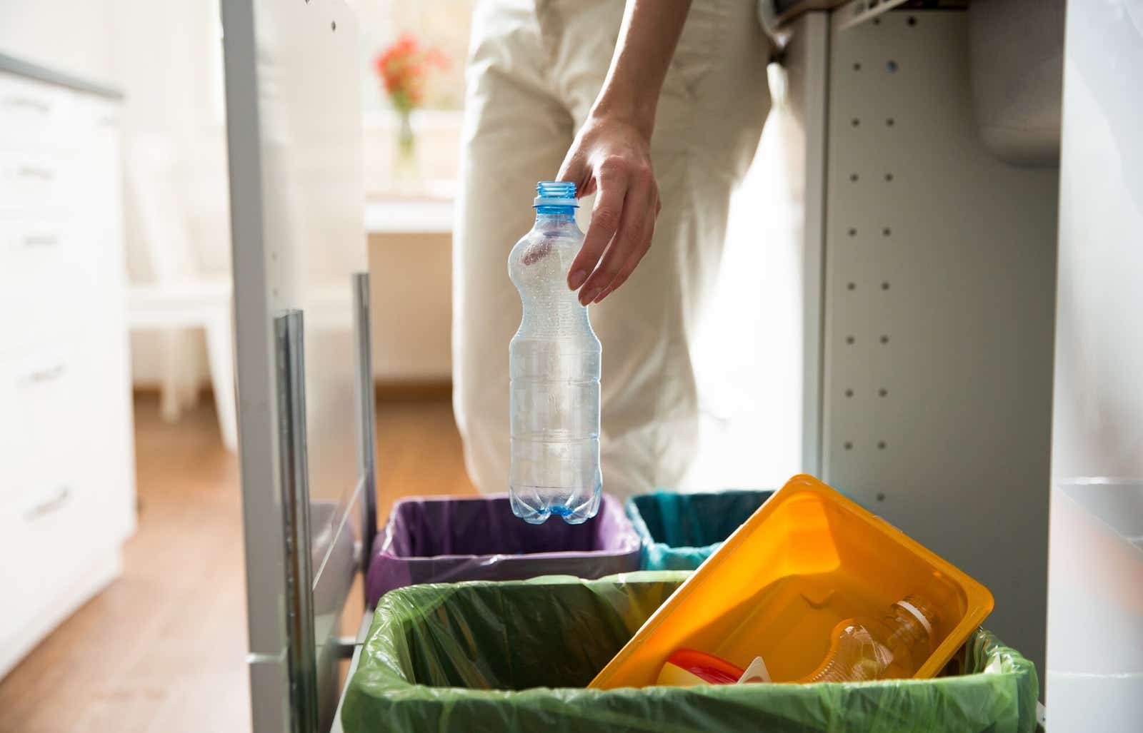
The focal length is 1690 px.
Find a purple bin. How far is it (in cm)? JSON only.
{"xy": [494, 544], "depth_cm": 125.0}
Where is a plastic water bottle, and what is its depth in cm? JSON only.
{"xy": [552, 372], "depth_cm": 110.1}
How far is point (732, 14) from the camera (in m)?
1.19
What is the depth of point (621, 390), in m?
1.26
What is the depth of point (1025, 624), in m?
1.24
